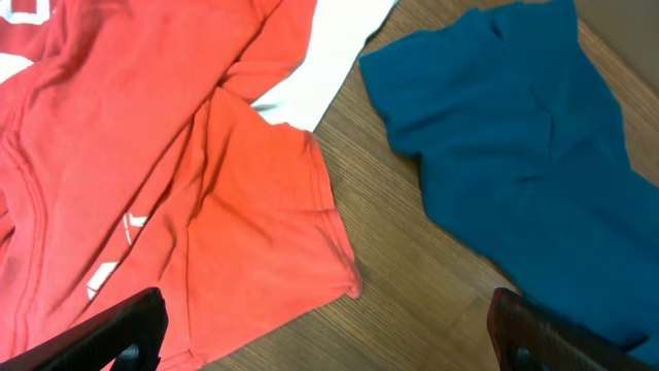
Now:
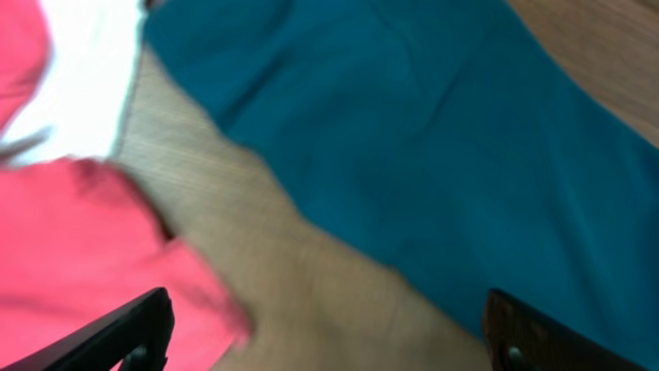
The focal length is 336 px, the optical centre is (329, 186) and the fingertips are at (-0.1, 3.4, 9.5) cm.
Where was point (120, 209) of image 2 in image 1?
[317, 172]
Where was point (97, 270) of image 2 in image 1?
[282, 207]
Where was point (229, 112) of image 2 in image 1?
[402, 131]
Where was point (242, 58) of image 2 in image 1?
[423, 97]
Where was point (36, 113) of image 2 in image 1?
[280, 91]
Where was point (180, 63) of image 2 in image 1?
[381, 88]
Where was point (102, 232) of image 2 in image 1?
[298, 183]
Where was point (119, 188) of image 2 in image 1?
[319, 157]
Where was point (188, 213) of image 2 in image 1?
[345, 190]
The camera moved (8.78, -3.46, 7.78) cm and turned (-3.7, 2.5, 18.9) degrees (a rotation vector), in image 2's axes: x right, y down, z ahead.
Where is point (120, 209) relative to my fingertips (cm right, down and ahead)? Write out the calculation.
In image 1: (317, 172)
Lens distortion: small
Without the rotation = (317, 172) rotated by (3.7, -2.5, -18.9) degrees = (295, 158)
Parallax in x = 295 - 120 = 175 px
Pixels from centre = 295 - 329 = -34 px
Depth = (focal length · move right - pixels from centre · move ahead) / parallax = (336 · 8.78 - (-34) · 7.78) / 175 = (2950.08 - (-264.52)) / 175 = 3214.6 / 175 = 18.4 cm
Right of the camera ≈ -11.6 cm
Down from the camera ≈ 1.3 cm
From the fingertips = (right, down, depth) - fingertips = (-11.6, 1.3, 18.4) - (-0.1, 3.4, 9.5) = (-11.5, -2.1, 8.9) cm
Between the fingers? no
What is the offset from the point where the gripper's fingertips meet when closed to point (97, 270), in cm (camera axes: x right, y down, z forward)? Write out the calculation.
In image 1: (282, 207)
Lens distortion: small
Without the rotation = (282, 207) rotated by (3.7, -2.5, -18.9) degrees = (273, 202)
Parallax in x = 273 - 97 = 176 px
Pixels from centre = 273 - 329 = -56 px
Depth = (focal length · move right - pixels from centre · move ahead) / parallax = (336 · 8.78 - (-56) · 7.78) / 176 = (2950.08 - (-435.68)) / 176 = 3385.76 / 176 = 19.2 cm
Right of the camera ≈ -13.5 cm
Down from the camera ≈ 4.9 cm
From the fingertips = (right, down, depth) - fingertips = (-13.5, 4.9, 19.2) - (-0.1, 3.4, 9.5) = (-13.4, 1.5, 9.7) cm
Between the fingers? no
